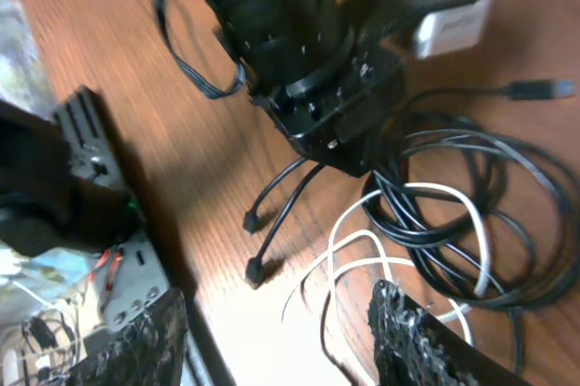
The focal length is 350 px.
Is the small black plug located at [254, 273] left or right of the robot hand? left
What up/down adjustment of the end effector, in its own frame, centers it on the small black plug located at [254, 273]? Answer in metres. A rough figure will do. down 0.11
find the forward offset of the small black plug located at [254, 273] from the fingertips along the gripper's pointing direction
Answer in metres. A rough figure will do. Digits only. 0.16
